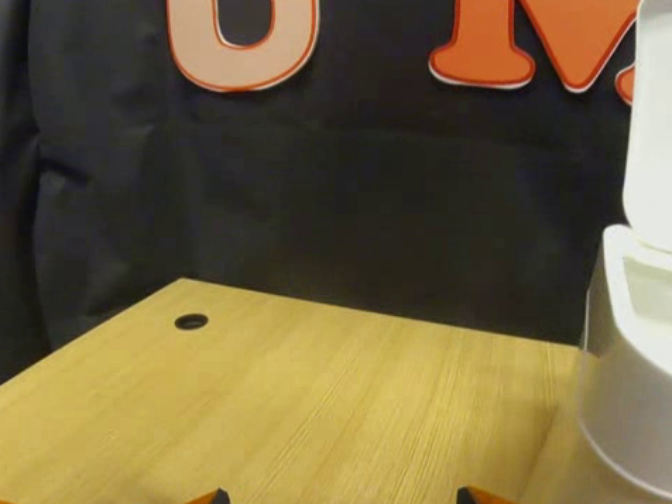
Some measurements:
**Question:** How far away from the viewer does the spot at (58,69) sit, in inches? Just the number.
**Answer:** 22.8

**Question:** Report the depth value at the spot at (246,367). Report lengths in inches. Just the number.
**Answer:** 22.3

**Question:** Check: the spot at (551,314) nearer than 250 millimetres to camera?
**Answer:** nope

